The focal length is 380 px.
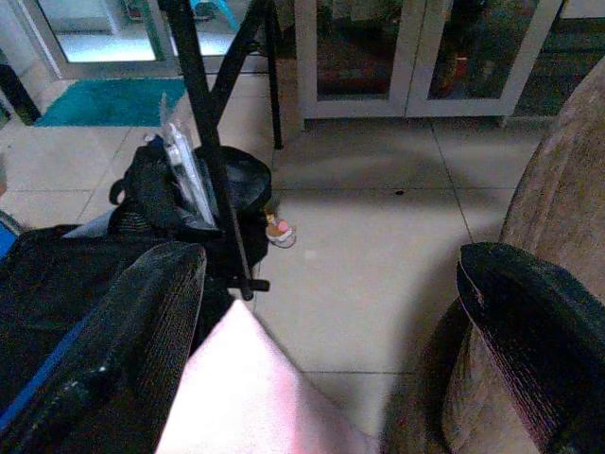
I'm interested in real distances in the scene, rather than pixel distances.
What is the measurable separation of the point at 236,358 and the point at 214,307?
19.4 centimetres

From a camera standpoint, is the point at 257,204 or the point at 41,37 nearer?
the point at 257,204

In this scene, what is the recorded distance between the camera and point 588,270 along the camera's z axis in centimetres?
23.9

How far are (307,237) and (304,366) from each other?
346mm

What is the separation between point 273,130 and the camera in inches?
48.94

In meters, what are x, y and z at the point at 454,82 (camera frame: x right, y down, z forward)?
(0.485, -0.448, 1.218)

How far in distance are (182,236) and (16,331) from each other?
31.7 cm

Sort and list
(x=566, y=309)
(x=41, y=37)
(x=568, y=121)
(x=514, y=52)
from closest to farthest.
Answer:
(x=566, y=309), (x=568, y=121), (x=514, y=52), (x=41, y=37)

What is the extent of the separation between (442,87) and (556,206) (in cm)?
110.0

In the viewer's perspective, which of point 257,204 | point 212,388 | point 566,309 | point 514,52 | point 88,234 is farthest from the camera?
point 514,52

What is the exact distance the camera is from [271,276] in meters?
0.957

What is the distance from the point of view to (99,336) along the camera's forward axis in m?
0.062

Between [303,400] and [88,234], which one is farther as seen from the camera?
[88,234]

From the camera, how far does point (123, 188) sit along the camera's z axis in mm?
782

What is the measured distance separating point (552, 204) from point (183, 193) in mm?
747

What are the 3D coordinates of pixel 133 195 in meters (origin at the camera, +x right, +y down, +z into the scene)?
(-0.329, -0.056, 0.754)

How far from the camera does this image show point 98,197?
116.0cm

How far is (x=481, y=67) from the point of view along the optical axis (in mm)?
1184

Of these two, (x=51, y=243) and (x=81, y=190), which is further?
(x=81, y=190)

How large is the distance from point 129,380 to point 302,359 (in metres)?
0.805

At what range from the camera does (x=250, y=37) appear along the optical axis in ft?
1.940

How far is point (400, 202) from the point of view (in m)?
1.111

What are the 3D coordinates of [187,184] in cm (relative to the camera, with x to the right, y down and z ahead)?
(-25.4, -8.6, 85.6)
